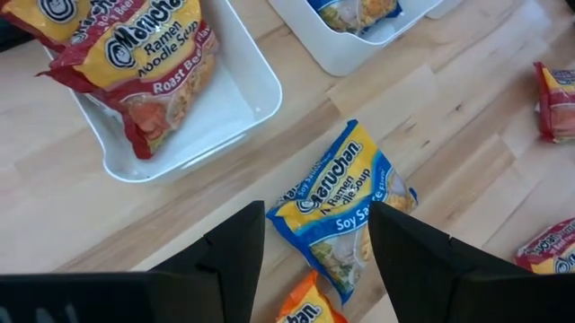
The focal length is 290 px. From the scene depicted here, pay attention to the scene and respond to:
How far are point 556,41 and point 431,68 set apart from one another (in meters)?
0.258

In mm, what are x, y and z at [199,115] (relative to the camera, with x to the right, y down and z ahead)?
(-90, -50, 289)

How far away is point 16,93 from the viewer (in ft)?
0.836

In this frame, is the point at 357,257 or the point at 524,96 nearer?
the point at 357,257

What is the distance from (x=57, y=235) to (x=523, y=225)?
507 mm

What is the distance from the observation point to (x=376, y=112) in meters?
0.348

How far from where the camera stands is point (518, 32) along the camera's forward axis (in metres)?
0.443

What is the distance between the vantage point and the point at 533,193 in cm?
38.2

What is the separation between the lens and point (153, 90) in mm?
230

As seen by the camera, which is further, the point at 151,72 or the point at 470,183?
the point at 470,183

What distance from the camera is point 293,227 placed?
0.875ft

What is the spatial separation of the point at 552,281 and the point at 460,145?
0.377 m

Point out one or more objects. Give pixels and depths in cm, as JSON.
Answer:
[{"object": "blue packet", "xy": [346, 202], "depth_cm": 26.5}]

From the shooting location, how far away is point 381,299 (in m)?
0.299

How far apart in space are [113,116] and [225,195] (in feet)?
0.385

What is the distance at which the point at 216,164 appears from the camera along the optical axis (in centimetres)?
28.7

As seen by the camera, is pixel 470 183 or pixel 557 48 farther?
pixel 557 48

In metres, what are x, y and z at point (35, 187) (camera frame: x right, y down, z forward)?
(-0.216, 0.019, 0.244)
